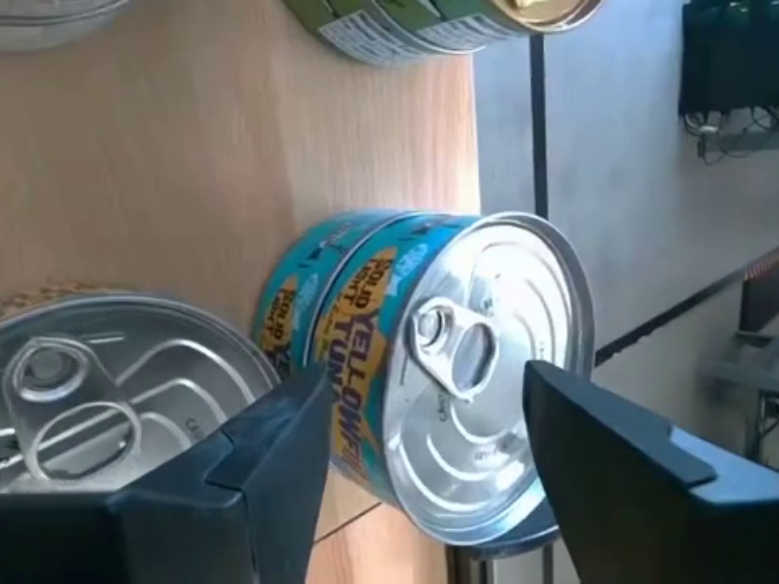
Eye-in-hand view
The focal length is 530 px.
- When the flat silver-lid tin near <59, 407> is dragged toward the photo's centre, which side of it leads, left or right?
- right
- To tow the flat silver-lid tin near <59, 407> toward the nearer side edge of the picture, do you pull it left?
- yes
